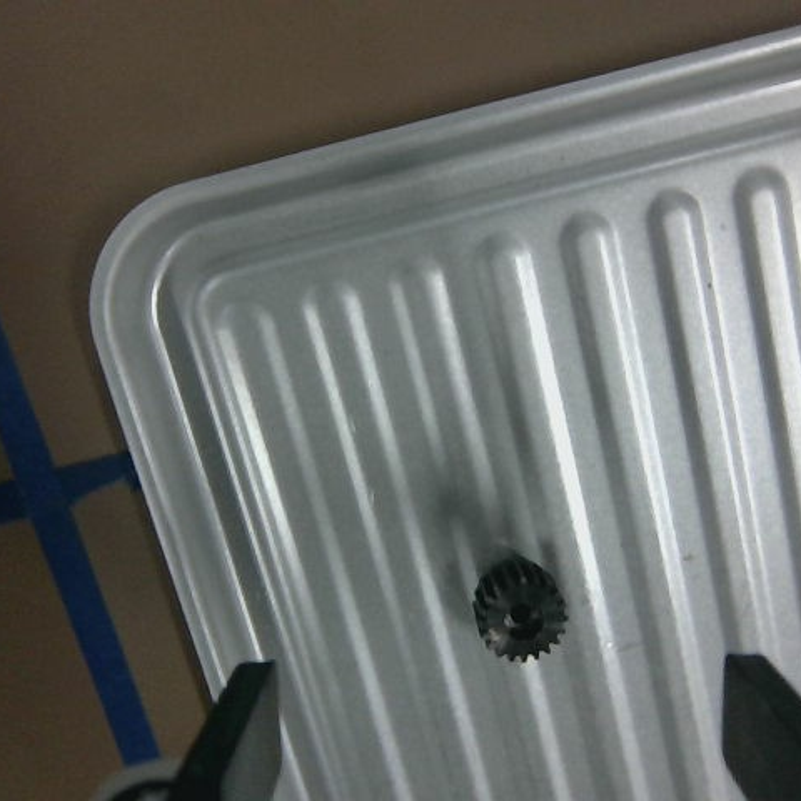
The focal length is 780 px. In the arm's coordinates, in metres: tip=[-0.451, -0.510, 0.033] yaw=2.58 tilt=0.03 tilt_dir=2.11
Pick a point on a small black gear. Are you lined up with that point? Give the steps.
Small black gear: at (519, 604)
Going straight down, the gripper lands at: (487, 637)
Gap right in the picture ~ 0.009 m
Gap up in the picture ~ 0.007 m
Picture right, in the arm's axes = (cos(yaw), sin(yaw)) = (cos(2.58), sin(2.58)) = (-0.846, 0.533)
Picture up, in the arm's axes = (-sin(yaw), cos(yaw)) = (-0.533, -0.846)
Move = gap right * picture right + gap up * picture up = 0.009 * (-0.846, 0.533) + 0.007 * (-0.533, -0.846) = (-0.011, -0.001) m
Target = tip + move = (-0.451, -0.510) + (-0.011, -0.001) = (-0.462, -0.511) m
Distance to move = sqrt((-0.011)**2 + (-0.001)**2) = 0.011 m
Lined up (within 0.02 m)? 0.011 < 0.02, so yes
